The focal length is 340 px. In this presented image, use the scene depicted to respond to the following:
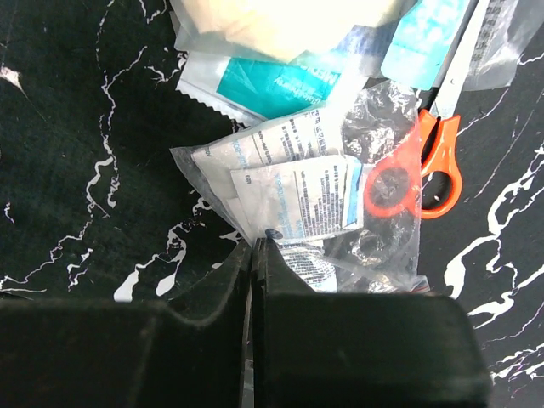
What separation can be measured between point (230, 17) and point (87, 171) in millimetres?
77

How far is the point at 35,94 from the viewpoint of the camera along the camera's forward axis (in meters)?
0.11

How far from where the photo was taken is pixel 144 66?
4.31 inches

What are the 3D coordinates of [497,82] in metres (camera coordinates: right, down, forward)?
(0.085, -0.047, 0.125)

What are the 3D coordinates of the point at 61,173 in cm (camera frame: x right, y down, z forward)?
(-7.9, -1.3, 12.5)

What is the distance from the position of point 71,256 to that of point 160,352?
0.13 m

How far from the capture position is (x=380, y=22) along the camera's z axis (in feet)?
0.34

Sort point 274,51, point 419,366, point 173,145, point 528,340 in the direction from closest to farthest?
point 419,366, point 274,51, point 173,145, point 528,340

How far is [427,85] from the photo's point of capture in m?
0.12

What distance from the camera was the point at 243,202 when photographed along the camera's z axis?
12.6cm

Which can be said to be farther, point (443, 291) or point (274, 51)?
point (443, 291)

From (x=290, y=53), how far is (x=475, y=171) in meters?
0.10

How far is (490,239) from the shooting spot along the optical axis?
16.8 centimetres

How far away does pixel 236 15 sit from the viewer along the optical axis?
9.3 cm

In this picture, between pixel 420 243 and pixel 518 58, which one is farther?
pixel 420 243

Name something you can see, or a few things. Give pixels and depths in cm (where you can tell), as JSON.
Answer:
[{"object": "clear plastic packet", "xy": [289, 186]}, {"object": "teal sachet", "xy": [273, 84], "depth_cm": 11.3}]

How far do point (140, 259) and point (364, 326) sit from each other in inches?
5.35

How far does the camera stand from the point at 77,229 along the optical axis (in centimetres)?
13.8
